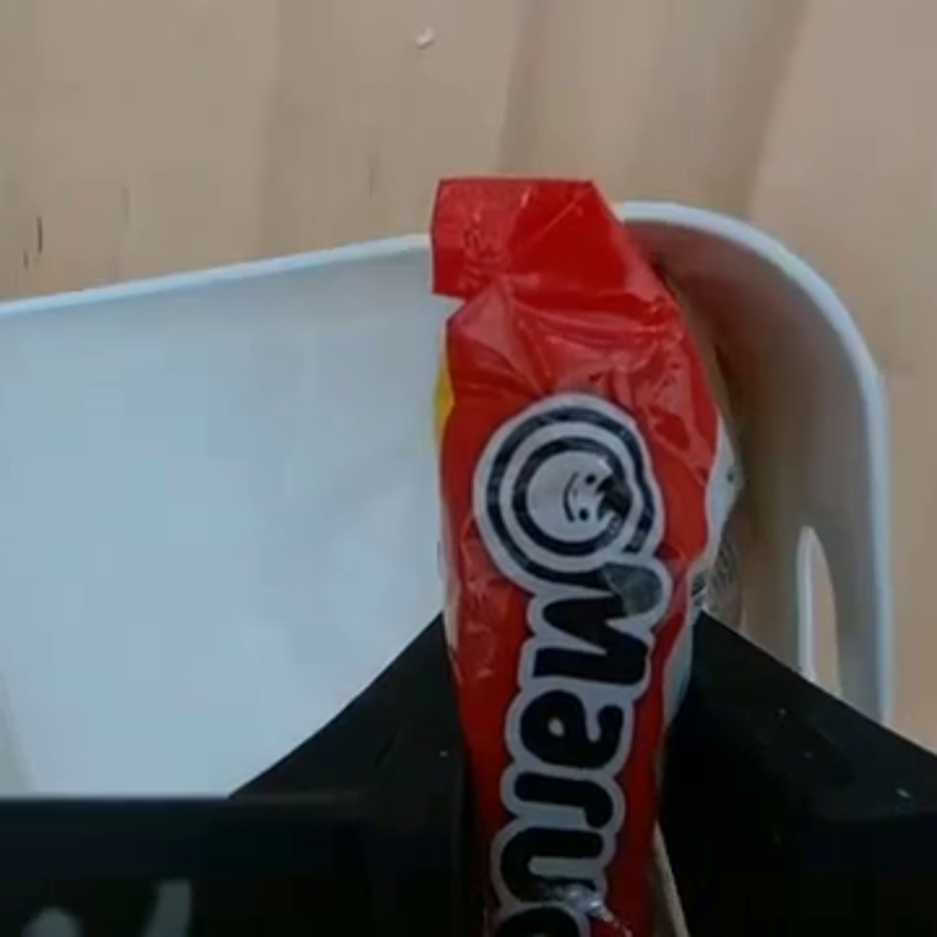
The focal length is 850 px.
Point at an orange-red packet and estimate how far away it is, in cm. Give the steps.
Position in the image: (563, 495)
Edges: (442, 559), (713, 552)
Size in pixels = sqrt((713 - 442)^2 + (559 - 552)^2) = 271 px
True size ≈ 2.1 cm
Depth = focal length * true size / size in pixels = 850 * 2.1 / 271 = 6.6 cm
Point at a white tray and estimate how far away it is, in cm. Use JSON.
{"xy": [188, 521], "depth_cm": 18.3}
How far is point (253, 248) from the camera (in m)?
0.169
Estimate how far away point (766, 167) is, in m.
0.150
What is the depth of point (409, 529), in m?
0.175
